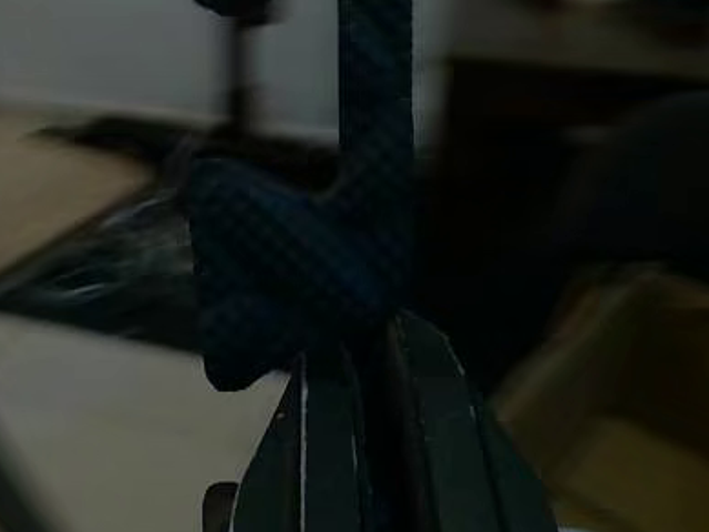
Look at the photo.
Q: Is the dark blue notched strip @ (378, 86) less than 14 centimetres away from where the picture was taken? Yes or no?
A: Yes.
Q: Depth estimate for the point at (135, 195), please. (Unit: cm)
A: 43.8 centimetres.
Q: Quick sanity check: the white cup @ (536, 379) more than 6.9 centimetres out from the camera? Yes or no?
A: I don't see any white cup in this image.
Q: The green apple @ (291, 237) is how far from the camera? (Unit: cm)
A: This image doesn't seem to have a green apple in it.
